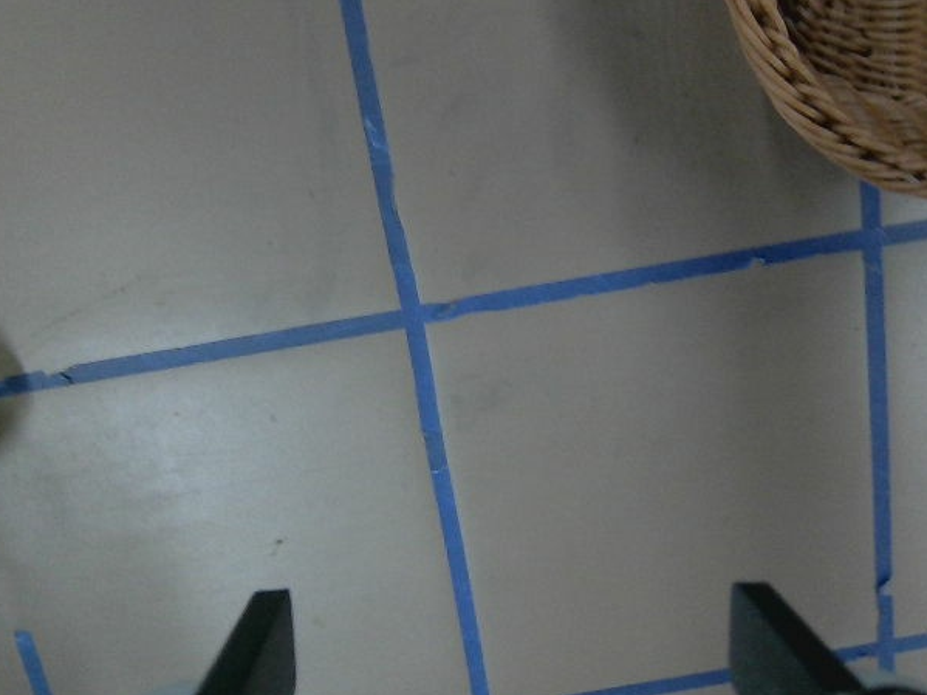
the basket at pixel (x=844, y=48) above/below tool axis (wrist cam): 175 mm up
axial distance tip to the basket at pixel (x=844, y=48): 194 mm
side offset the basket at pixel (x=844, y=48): 169 mm to the right
